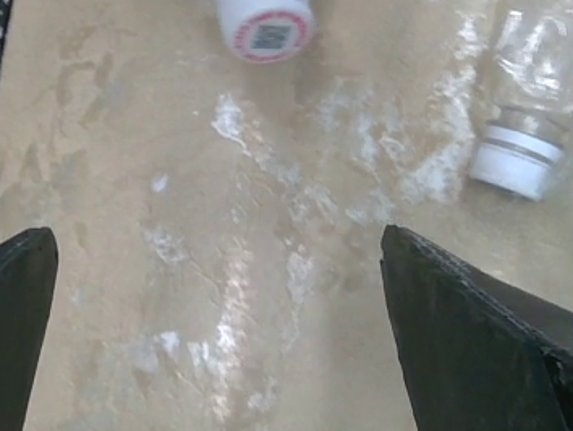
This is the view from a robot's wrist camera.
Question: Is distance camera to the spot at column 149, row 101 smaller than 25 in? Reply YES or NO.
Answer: YES

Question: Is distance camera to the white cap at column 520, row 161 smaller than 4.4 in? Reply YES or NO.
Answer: NO

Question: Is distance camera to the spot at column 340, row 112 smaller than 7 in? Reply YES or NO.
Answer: NO

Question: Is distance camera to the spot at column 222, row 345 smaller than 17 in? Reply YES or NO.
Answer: YES

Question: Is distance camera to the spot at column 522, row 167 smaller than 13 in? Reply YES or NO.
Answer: YES

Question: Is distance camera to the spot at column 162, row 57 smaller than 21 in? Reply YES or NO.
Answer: YES

